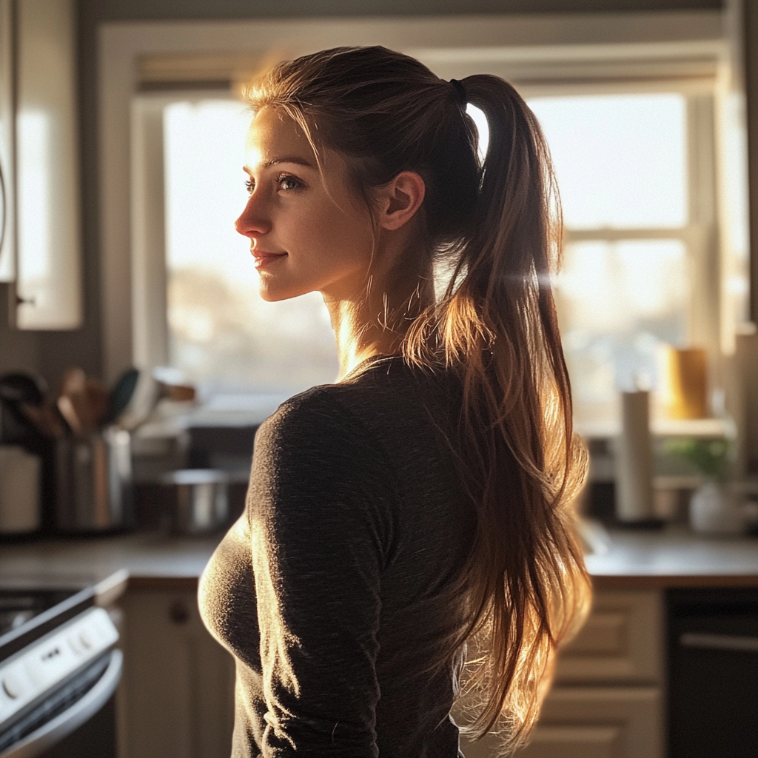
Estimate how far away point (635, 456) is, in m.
2.33
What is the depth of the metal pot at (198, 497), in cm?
228.1
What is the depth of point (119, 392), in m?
2.32
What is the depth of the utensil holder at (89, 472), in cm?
224.4
